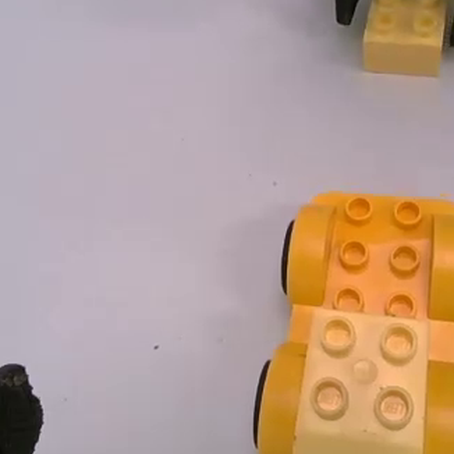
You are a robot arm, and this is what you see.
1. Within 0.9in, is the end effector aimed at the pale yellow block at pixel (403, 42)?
no
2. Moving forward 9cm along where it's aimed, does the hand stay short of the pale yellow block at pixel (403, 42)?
yes
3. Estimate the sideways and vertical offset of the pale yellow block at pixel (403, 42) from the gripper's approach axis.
right 1.7in and up 1.3in
